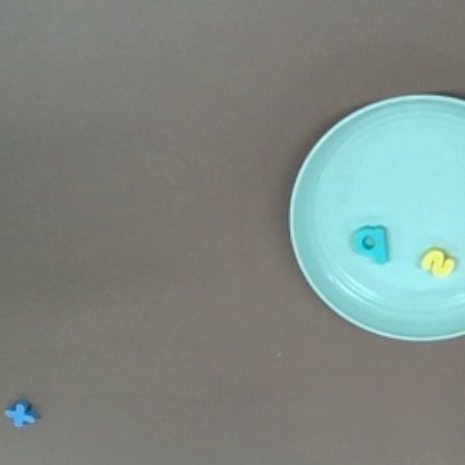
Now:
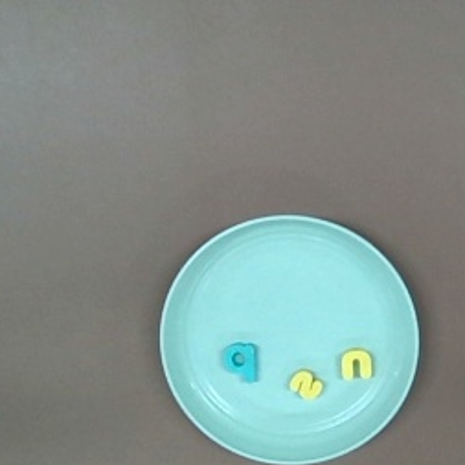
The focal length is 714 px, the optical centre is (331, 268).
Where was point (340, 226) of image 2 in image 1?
[464, 101]
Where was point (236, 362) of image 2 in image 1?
[366, 246]
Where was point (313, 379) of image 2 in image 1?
[445, 257]
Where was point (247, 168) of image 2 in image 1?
[363, 44]
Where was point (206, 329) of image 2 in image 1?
[334, 215]
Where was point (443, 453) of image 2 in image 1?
out of view
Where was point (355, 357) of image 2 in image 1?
out of view
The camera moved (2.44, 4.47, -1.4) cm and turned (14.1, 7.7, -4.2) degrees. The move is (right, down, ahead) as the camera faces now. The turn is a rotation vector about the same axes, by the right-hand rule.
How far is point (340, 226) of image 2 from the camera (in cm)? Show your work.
Same point in image 1: (464, 101)
Lens distortion: small
Corrected for the turn = (464, 101) rotated by (-14.1, -7.7, 4.2) degrees = (369, 287)
Shift in y = 287 − 226 = 61 px
Pixels from centre = 287 − 268 = 19 px
Depth = (focal length × move down − pixels from centre × move ahead) ÷ shift = (714 × 4.47 − 19 × (-1.4)) ÷ 61 = (3191.58 − (-26.6)) ÷ 61 = 3218.18 ÷ 61 = 52.8 cm
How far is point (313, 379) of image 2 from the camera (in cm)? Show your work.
Same point in image 1: (445, 257)
Lens distortion: small
Corrected for the turn = (445, 257) rotated by (-14.1, -7.7, 4.2) degrees = (343, 440)
Shift in y = 440 − 379 = 61 px
Pixels from centre = 440 − 268 = 172 px
Depth = (focal length × move down − pixels from centre × move ahead) ÷ shift = (714 × 4.47 − 172 × (-1.4)) ÷ 61 = (3191.58 − (-240.8)) ÷ 61 = 3432.38 ÷ 61 = 56.3 cm
